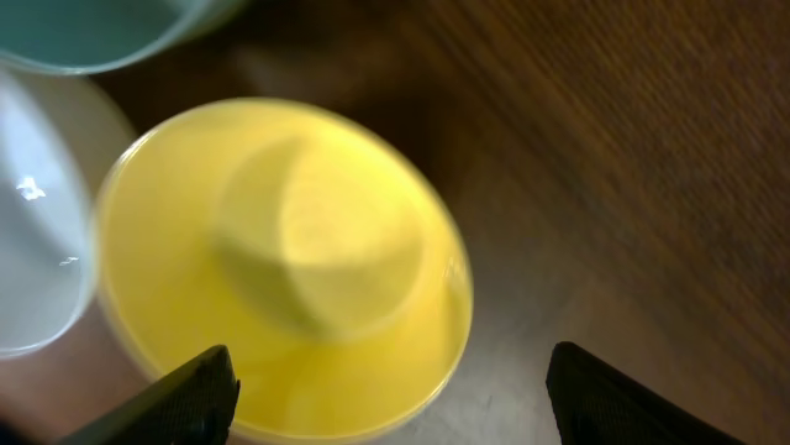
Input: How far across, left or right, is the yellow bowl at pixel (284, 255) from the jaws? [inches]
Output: Something like 1.8 inches to the left.
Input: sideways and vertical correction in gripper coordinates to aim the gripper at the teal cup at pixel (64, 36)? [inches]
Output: It's 4.0 inches to the left and 2.8 inches up.
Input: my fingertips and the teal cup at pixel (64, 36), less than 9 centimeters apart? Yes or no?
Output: No.
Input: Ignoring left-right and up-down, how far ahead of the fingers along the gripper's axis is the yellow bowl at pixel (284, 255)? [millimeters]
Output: Approximately 75 millimeters.
